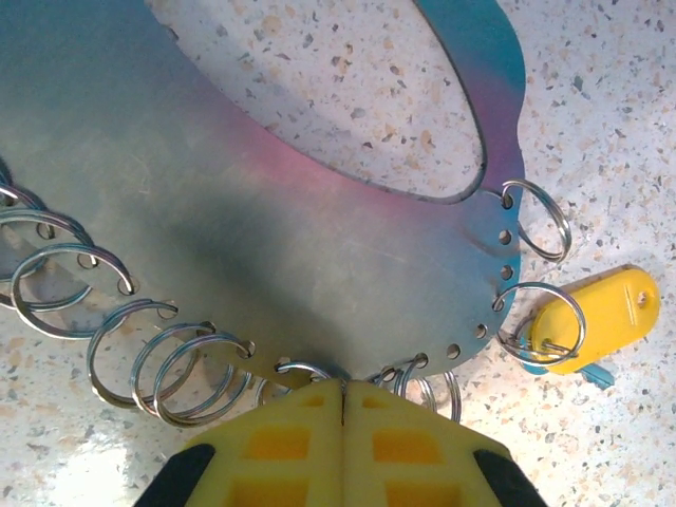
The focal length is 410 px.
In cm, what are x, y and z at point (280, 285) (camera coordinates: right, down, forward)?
(-1.4, 0.8, 9.9)

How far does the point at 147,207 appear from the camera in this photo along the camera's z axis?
90mm

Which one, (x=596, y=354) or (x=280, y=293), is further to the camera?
(x=596, y=354)

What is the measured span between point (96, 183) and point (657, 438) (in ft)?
0.593

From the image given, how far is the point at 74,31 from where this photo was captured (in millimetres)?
84

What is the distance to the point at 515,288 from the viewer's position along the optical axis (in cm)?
11.5

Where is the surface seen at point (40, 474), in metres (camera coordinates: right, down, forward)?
(-0.066, 0.049, 0.091)

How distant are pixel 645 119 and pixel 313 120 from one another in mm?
103

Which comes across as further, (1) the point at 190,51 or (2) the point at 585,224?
(2) the point at 585,224

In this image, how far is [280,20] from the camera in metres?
0.096

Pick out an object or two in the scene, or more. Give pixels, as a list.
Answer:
- keyring (246, 348)

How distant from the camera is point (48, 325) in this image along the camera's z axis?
0.291ft

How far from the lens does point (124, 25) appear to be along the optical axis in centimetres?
8.6

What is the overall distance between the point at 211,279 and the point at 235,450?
4.2 cm

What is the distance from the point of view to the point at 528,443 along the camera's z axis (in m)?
0.122

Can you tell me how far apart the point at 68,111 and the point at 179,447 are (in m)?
0.079

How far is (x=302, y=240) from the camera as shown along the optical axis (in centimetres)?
10.0
